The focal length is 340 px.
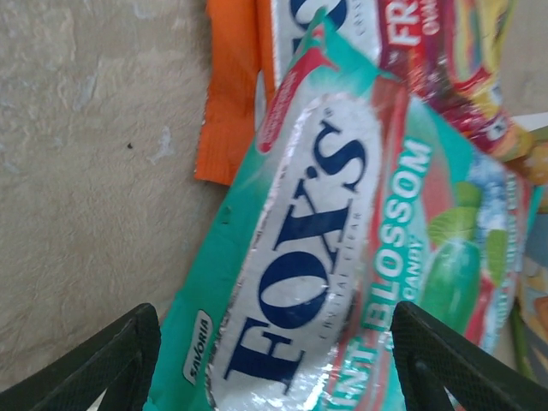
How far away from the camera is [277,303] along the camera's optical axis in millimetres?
90

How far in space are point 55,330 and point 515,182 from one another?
0.562ft

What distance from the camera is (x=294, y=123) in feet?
0.300

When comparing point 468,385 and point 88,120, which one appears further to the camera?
point 88,120

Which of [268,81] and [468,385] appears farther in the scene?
[268,81]

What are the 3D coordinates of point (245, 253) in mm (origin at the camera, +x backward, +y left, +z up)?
(-91, 7, -14)

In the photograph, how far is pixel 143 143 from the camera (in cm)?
10.7

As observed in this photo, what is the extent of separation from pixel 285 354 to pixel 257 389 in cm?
1.2

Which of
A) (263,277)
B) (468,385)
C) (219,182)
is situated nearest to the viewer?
(468,385)

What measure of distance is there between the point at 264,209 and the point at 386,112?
0.050 metres

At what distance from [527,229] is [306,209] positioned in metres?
0.114

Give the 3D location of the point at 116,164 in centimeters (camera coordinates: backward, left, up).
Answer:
(-10.3, 4.8, 1.2)

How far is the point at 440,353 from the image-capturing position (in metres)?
0.070

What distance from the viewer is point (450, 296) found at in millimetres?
113

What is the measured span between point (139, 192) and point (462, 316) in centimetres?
11.8

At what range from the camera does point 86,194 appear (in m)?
0.099

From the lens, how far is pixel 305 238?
0.296 feet

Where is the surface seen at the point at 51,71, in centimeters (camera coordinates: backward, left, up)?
(-9.5, 6.3, 3.8)

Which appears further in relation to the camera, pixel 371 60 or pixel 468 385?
pixel 371 60

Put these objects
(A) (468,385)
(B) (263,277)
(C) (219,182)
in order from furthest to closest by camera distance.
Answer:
(C) (219,182), (B) (263,277), (A) (468,385)

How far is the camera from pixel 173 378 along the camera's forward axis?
95mm

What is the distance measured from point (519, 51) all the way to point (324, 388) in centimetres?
25.4

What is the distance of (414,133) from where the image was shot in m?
0.108
